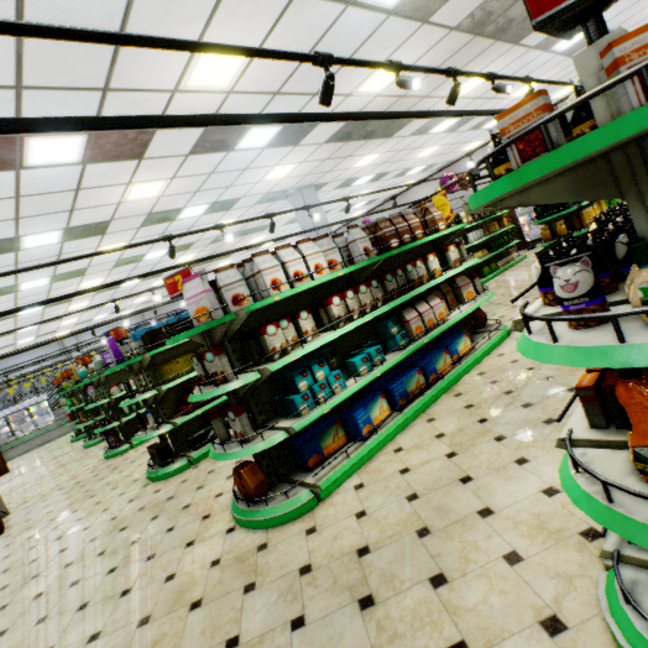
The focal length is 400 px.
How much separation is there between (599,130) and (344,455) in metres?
3.63

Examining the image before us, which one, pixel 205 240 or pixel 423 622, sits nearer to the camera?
pixel 423 622

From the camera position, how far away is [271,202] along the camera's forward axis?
12534mm

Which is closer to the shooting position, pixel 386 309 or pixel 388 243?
pixel 386 309

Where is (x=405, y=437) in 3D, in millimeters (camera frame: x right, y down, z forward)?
(862, 1214, 4337)

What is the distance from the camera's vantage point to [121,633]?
296 cm

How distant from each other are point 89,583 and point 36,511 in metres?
4.68

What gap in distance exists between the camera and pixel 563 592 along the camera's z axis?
201cm

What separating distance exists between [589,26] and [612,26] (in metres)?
12.2

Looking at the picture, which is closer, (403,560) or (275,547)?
(403,560)

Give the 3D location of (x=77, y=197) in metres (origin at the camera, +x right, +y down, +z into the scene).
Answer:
(-4.44, -2.28, 6.88)

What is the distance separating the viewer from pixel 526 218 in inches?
666

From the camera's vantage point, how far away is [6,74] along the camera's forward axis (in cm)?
379

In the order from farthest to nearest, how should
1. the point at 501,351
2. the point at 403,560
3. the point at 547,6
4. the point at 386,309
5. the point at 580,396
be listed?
the point at 501,351 > the point at 386,309 > the point at 403,560 > the point at 580,396 > the point at 547,6

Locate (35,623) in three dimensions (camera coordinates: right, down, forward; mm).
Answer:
(-2622, 2710, 3544)

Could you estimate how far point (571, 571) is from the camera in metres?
2.10

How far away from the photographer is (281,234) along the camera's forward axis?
18.9m

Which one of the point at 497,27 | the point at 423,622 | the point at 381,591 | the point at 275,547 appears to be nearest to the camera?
the point at 423,622

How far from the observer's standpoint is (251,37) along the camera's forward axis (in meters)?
4.76

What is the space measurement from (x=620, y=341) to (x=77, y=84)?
5548 mm

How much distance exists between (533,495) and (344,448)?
1.96 m

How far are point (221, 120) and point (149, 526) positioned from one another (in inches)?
180

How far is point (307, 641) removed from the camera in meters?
2.29
